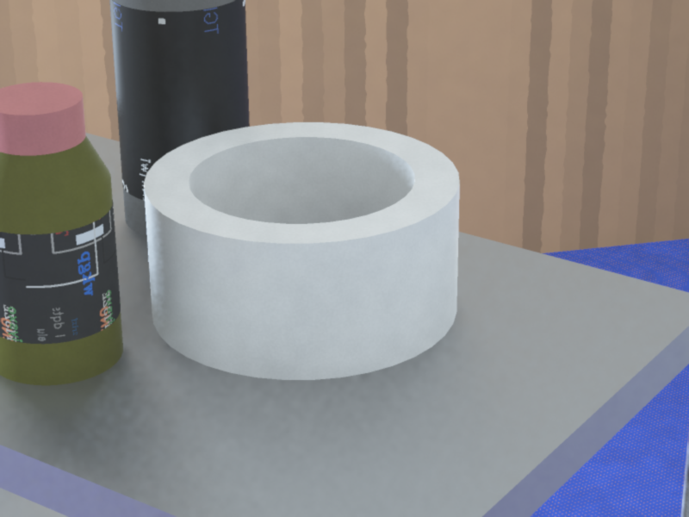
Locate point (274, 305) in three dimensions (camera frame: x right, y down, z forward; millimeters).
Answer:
(-22, 15, 531)

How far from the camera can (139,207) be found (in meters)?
0.639

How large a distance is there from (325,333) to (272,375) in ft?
0.075

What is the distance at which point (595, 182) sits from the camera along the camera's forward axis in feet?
13.718

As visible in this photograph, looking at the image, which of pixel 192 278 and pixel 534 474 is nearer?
pixel 534 474

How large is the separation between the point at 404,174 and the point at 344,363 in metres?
0.079

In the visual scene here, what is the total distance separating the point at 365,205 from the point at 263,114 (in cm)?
333.4

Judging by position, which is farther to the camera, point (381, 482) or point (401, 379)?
point (401, 379)

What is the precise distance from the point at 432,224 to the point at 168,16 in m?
0.132

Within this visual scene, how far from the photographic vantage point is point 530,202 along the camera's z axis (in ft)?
13.670

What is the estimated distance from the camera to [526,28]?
156.32 inches

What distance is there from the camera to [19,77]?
12.338 ft

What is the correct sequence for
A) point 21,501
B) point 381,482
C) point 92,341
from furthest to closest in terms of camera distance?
point 21,501 > point 92,341 > point 381,482

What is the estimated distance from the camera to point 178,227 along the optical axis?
536 mm

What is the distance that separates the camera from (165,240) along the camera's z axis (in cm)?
54.5

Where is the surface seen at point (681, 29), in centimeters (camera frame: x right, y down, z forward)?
(80.8, -54.8, 405.8)

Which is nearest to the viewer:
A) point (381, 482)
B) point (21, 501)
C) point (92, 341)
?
point (381, 482)

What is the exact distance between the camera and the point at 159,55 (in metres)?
0.607

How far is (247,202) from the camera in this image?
607 mm

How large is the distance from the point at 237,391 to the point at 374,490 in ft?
0.234

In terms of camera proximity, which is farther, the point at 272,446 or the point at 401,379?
the point at 401,379

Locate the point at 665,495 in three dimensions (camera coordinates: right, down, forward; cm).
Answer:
(61.4, 45.4, 324.0)

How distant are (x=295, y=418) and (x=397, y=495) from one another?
52 mm
